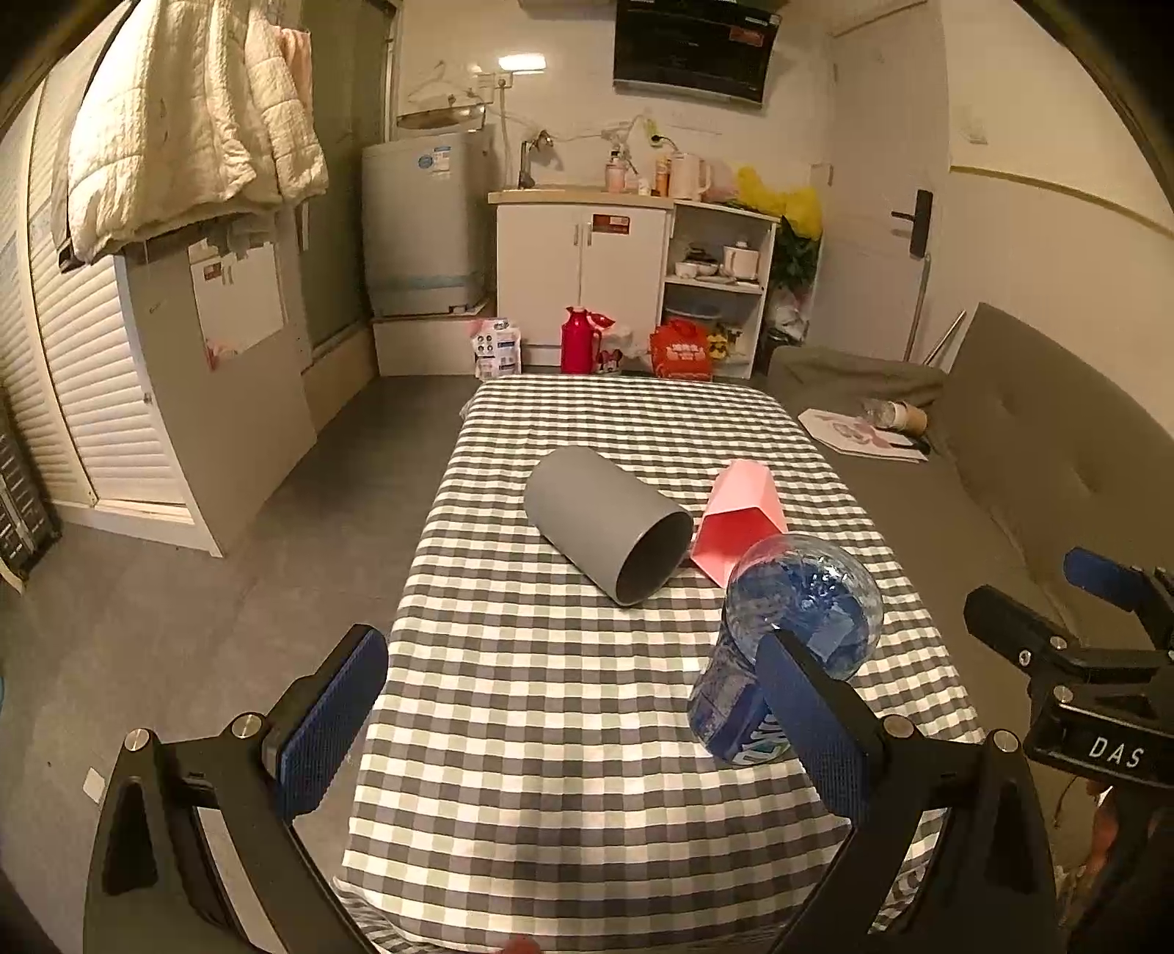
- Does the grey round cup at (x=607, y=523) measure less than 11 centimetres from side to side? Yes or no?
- Yes
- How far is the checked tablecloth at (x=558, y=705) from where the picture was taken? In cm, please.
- Around 22.9 centimetres
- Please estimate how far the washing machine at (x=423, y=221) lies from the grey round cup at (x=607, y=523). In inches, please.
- Around 70.1 inches
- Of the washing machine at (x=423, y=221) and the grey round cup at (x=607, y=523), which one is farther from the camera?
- The washing machine
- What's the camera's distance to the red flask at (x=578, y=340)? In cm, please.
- Around 155.7 centimetres
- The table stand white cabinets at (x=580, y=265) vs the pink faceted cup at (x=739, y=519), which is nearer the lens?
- The pink faceted cup
